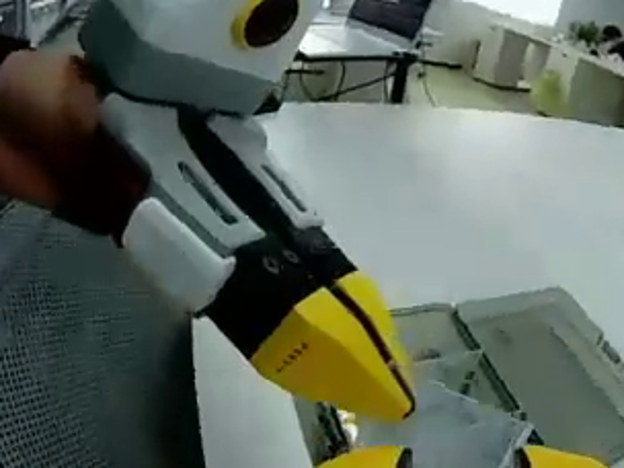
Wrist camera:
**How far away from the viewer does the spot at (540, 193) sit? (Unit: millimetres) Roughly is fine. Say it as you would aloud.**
five hundred eighty-four millimetres

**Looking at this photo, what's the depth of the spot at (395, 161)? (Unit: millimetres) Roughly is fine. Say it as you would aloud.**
six hundred thirty-six millimetres

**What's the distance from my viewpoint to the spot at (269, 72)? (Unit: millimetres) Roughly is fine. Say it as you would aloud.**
one hundred fifty-nine millimetres

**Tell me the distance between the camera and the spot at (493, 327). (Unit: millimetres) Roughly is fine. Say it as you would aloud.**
three hundred eleven millimetres

